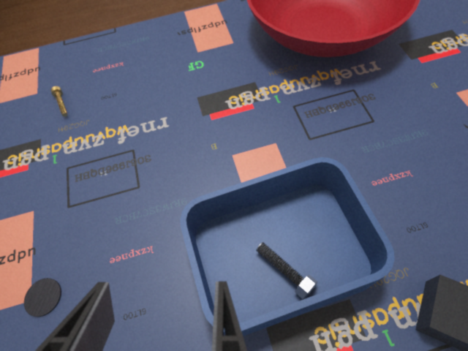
How far does the block seen at x=444, y=311 sit from the gripper fingertips?
Something like 16.0 cm.

How far do I need to slide sideways to line up with the coin seen at x=42, y=297?
Probably 10.3 cm left.

Lateral shift needed to align the end effector with the tray seen at x=296, y=228?
My estimate is 6.9 cm right.

Where does the bowl seen at x=331, y=23 sit laterally compared with the fingertips?
Looks like 12.5 cm right.

